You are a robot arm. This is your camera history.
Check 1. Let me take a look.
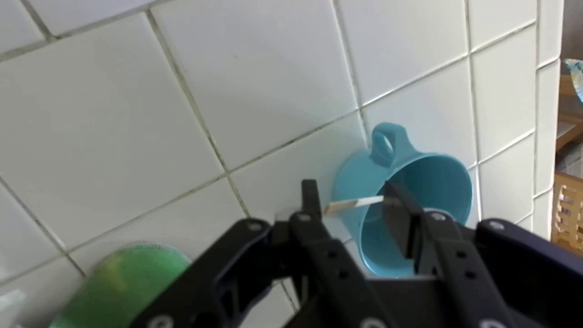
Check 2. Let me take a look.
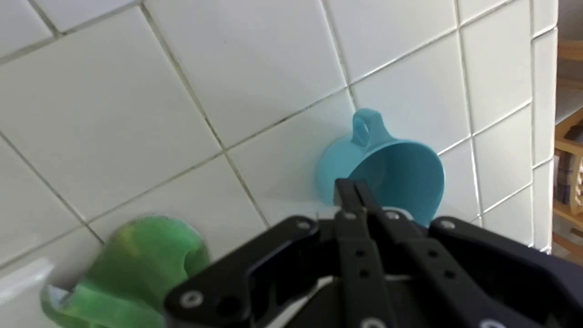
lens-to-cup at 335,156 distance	26.9 cm.
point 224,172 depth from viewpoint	26.1 cm.
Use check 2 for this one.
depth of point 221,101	23.9 cm.
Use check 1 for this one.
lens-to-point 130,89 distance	19.3 cm.
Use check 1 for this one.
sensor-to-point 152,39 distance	18.8 cm.
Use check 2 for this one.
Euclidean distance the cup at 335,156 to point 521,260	17.6 cm.
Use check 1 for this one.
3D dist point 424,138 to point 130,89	23.3 cm.
